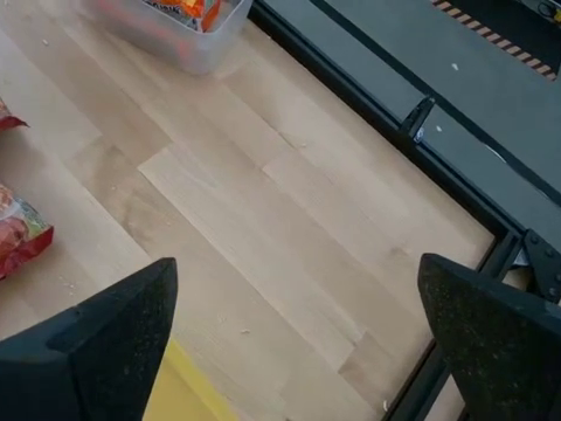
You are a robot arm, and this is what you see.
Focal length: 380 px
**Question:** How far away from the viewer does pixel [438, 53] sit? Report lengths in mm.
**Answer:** It's about 1983 mm away.

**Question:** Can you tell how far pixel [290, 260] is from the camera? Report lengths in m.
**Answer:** Around 0.360 m.

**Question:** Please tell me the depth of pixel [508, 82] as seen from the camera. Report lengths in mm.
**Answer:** The depth is 2028 mm.

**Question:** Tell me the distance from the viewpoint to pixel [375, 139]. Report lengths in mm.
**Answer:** Approximately 448 mm.

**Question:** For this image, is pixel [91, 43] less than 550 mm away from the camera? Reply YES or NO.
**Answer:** YES

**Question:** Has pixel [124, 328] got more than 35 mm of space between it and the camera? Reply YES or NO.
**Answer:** YES

